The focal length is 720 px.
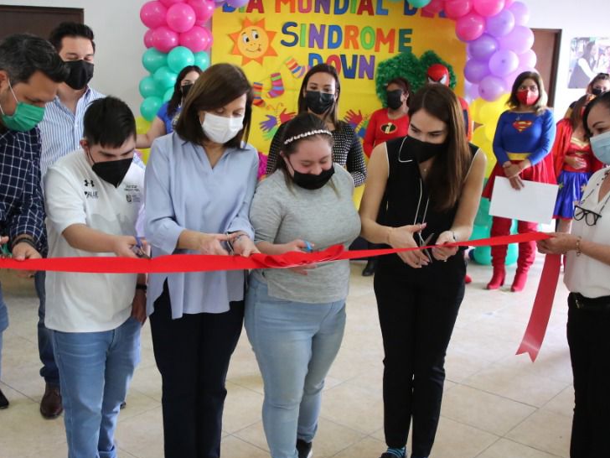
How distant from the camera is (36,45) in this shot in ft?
6.67

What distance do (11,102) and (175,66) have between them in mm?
4036

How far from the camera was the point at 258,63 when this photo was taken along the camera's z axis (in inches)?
267

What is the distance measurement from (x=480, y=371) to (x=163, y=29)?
12.1ft

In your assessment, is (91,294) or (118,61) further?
(118,61)

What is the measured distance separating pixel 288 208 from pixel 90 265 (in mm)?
688

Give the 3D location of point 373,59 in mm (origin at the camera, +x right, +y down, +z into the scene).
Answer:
(621, -1572, 6962)

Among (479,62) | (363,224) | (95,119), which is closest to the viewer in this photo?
(95,119)

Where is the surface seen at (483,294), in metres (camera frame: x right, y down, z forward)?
(1.43, 0.53, 6.05)

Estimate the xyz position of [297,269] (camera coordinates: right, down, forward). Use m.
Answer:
(-0.03, 0.14, 2.43)

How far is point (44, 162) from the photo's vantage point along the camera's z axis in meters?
3.02

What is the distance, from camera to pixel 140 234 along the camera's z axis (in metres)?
2.38

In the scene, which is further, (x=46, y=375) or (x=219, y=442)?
(x=46, y=375)

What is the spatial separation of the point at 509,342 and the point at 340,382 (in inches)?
54.8

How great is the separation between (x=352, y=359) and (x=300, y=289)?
6.47ft

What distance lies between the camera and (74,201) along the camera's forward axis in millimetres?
2278

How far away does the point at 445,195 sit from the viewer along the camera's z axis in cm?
263

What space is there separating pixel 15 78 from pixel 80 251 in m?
0.59

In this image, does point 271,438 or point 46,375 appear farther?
point 46,375

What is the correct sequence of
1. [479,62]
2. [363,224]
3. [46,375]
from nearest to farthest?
[363,224] < [46,375] < [479,62]

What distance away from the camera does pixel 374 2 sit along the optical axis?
22.6ft

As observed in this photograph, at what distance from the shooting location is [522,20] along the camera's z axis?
653 centimetres

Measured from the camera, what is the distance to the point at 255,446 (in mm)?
3118
